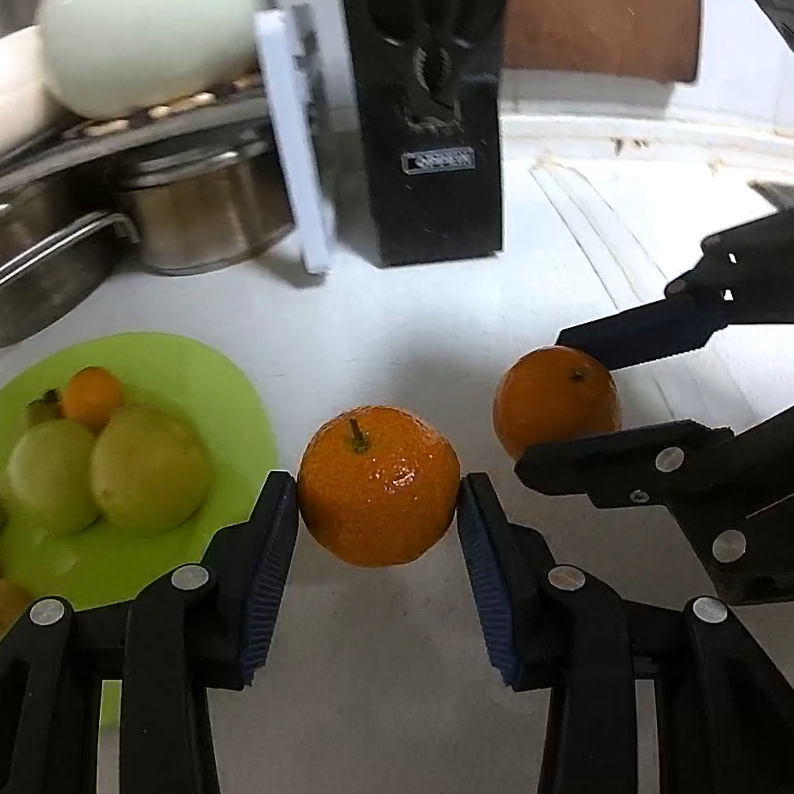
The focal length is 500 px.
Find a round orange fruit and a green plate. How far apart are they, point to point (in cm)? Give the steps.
Round orange fruit: at (375, 475), depth ≈ 10.6 cm
Green plate: at (98, 566), depth ≈ 17.3 cm
Difference across the image ≈ 13.4 cm
Depth difference = 17.3 - 10.6 = 6.7 cm
Total distance = √(difference across the image² + depth difference²) = √(13.4² + 6.7²) = 15.0 cm
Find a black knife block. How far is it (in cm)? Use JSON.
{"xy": [433, 174], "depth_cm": 27.9}
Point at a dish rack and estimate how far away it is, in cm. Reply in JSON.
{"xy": [277, 101], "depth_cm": 21.8}
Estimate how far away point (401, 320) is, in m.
0.279
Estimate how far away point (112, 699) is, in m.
0.120
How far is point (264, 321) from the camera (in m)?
0.293
